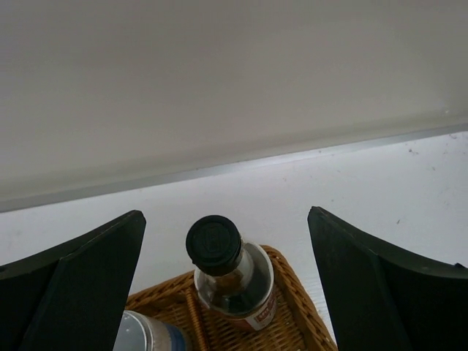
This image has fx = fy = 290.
<question>Sideways, where's the sauce bottle seen at [232, 277] compared to the fingertips, in cm?</question>
<answer>right by 0.3 cm</answer>
